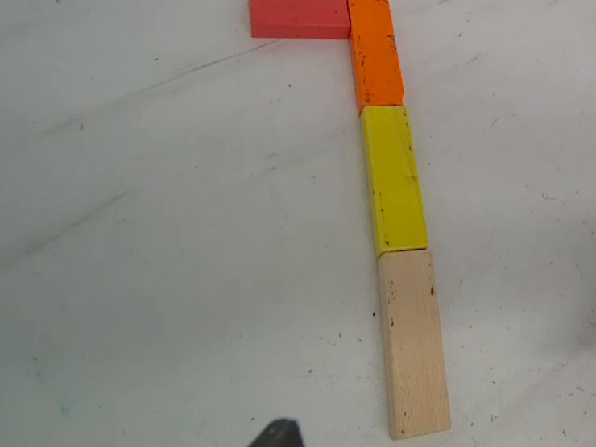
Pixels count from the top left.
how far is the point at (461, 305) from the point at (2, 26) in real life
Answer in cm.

28.8 cm

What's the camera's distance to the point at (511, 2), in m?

0.396 m

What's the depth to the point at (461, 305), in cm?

32.0 cm

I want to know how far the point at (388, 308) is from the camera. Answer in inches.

11.9 in

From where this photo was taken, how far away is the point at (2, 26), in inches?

13.8 in

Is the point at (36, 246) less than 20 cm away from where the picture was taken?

no

